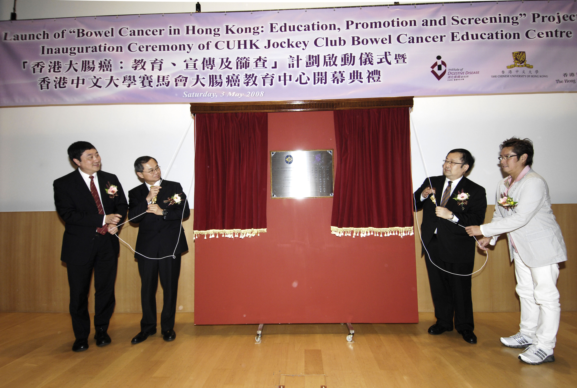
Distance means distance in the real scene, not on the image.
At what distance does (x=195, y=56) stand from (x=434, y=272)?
10.5 ft

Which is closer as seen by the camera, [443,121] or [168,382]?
[168,382]

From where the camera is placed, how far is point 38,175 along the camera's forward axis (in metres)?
3.68

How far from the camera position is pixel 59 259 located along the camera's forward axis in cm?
357

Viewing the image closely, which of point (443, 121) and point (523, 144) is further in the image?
point (443, 121)

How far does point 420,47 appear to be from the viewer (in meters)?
3.22

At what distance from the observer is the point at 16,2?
3.72m

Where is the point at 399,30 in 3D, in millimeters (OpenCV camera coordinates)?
(1153, -1706, 3234)

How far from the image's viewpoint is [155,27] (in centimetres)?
334

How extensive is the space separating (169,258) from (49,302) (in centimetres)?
197

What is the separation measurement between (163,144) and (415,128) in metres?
2.88

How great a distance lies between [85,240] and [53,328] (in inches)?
47.8

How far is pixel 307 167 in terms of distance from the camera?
303 cm

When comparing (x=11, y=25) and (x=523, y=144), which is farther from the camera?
(x=11, y=25)

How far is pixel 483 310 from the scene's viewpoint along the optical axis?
11.3ft

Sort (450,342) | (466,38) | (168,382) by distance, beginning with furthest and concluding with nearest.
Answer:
1. (466,38)
2. (450,342)
3. (168,382)

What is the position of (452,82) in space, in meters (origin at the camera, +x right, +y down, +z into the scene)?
(1.69, -1.16, 3.21)

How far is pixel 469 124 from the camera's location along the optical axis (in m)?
3.50

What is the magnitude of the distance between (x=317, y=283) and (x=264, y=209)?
2.90ft

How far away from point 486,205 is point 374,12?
7.27ft

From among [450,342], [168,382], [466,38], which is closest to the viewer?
[168,382]

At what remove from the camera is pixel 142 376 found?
2184mm

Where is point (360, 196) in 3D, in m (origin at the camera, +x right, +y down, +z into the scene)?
(0.68, 0.02, 2.96)
